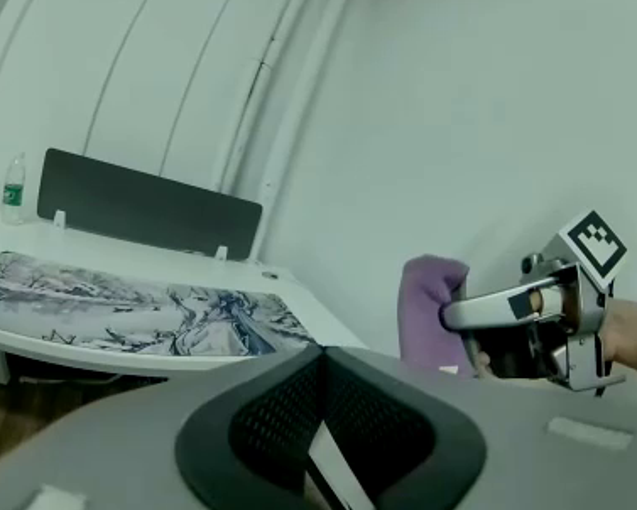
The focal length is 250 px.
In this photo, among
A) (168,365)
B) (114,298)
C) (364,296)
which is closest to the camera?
(168,365)

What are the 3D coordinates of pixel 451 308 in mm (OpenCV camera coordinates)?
(115, 48, 205)

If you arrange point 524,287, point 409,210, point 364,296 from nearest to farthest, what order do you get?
point 524,287
point 409,210
point 364,296

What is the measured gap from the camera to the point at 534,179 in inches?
18.58

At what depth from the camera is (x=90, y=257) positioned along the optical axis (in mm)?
583

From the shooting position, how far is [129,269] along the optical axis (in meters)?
0.62

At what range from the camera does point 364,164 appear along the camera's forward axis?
34.32 inches

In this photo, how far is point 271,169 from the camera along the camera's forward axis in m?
0.99

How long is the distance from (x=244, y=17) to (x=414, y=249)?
1.14 metres

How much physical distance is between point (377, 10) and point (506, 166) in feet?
3.46

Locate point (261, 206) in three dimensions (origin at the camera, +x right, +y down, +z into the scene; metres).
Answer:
(-0.228, -0.189, 0.977)

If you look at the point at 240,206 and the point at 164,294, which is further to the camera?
the point at 240,206

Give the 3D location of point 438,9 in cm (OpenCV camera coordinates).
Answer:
(46.4, -92.7, 65.4)

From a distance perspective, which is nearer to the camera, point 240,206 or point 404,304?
point 404,304

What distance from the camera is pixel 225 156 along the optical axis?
880mm

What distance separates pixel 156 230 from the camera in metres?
0.82

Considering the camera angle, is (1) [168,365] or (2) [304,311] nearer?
(1) [168,365]

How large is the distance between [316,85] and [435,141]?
62.3cm

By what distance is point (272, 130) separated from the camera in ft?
3.34

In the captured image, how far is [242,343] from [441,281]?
448 mm

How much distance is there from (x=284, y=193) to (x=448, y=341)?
3.221 ft

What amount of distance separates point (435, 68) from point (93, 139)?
1.25 m

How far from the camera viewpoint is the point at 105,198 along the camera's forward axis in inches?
27.39
